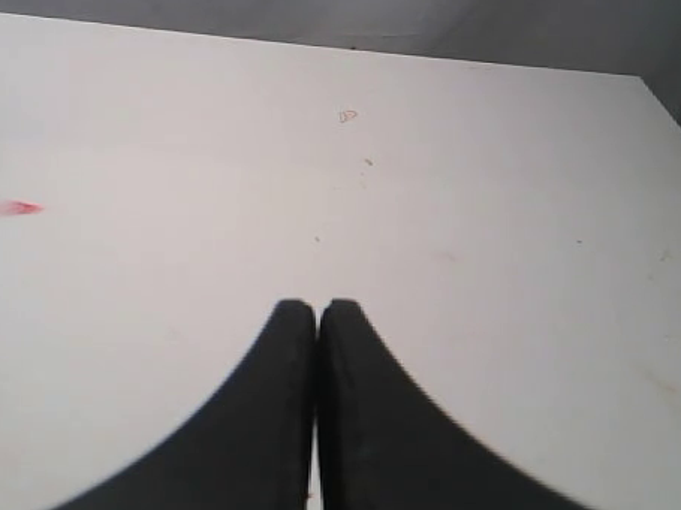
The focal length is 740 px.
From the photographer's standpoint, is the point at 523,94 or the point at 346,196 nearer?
the point at 346,196

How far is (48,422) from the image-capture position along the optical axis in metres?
0.319

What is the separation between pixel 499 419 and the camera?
0.357 m

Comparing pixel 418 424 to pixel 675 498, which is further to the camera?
pixel 675 498

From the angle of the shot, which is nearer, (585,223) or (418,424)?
(418,424)

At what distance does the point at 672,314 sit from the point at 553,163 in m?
0.159

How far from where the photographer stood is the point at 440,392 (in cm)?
36.3

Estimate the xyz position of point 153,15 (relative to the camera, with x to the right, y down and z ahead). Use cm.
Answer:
(-24.5, -31.4, 93.7)

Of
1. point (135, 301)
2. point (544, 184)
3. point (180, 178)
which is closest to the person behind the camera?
point (135, 301)

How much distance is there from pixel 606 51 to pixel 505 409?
0.782m

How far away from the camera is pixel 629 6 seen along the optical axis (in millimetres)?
965

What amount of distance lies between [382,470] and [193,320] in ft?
1.038

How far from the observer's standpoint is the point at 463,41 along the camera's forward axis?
98.5 cm

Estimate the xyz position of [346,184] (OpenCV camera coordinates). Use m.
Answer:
(0.004, -0.047, 0.494)

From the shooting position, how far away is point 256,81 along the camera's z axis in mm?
595

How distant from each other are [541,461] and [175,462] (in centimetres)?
29.9

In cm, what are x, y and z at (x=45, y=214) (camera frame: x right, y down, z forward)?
(-17.2, -2.4, 42.5)

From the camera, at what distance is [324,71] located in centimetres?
63.0

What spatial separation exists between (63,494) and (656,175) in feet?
1.504

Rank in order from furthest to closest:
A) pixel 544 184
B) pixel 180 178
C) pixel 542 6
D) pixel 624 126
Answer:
pixel 542 6 → pixel 624 126 → pixel 544 184 → pixel 180 178

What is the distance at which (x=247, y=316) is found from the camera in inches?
15.15

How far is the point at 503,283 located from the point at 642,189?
0.175 metres

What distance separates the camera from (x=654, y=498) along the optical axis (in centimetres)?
33.5
